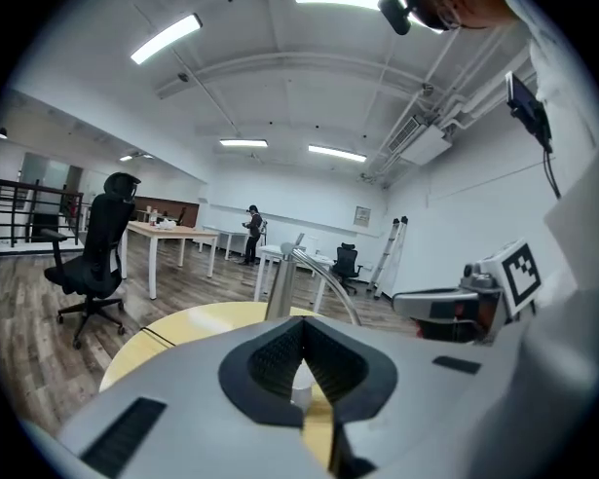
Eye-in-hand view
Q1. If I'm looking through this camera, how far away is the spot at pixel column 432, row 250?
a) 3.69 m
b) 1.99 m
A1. b) 1.99 m

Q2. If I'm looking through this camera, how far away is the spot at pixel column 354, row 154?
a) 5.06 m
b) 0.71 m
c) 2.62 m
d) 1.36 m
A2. c) 2.62 m

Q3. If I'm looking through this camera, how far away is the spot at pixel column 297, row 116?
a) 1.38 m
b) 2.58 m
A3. b) 2.58 m

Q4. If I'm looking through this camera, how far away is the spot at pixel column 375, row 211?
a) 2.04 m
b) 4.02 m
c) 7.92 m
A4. b) 4.02 m

